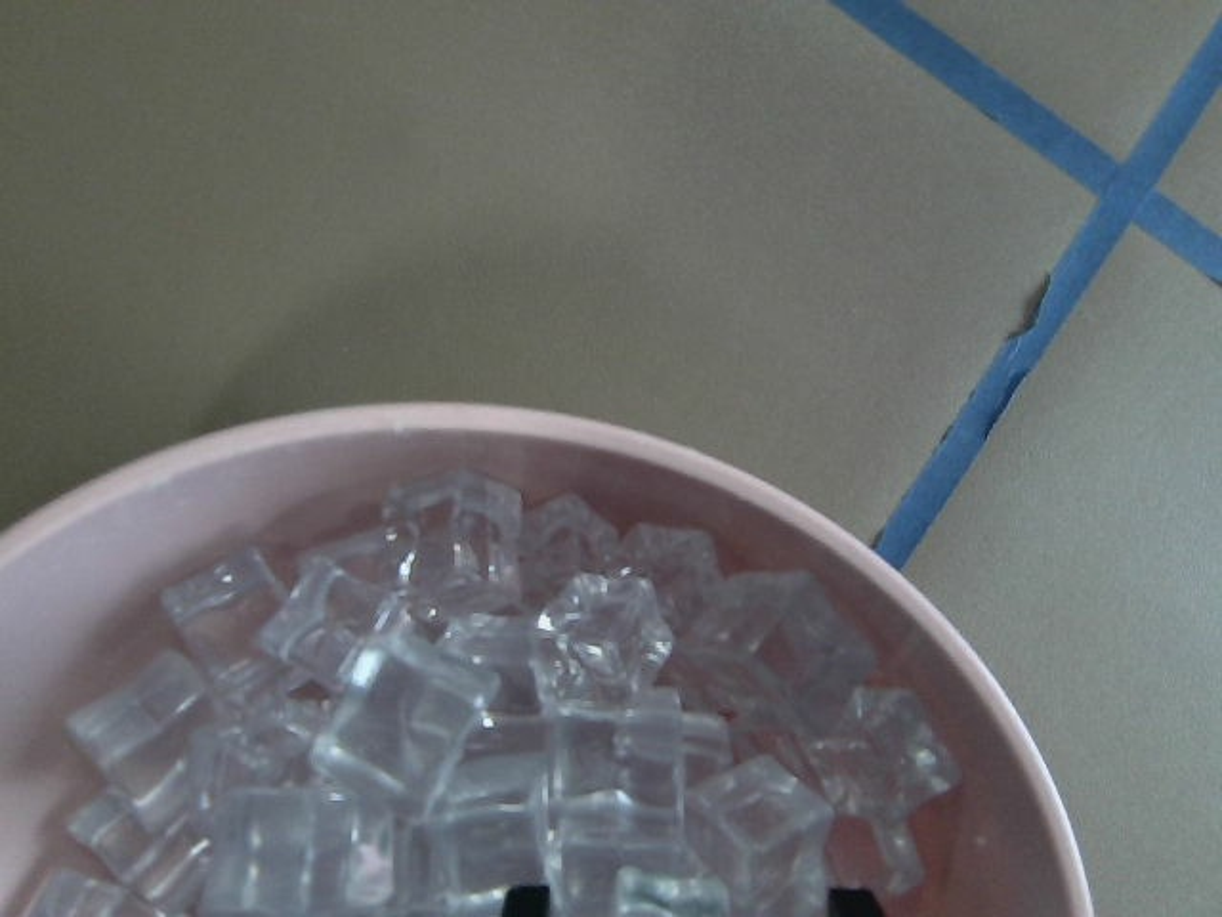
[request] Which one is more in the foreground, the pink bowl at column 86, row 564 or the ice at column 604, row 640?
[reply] The pink bowl is closest.
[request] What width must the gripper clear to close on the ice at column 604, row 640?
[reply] Approximately 2.5 centimetres.
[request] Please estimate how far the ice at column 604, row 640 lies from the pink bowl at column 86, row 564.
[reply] About 8.6 centimetres.
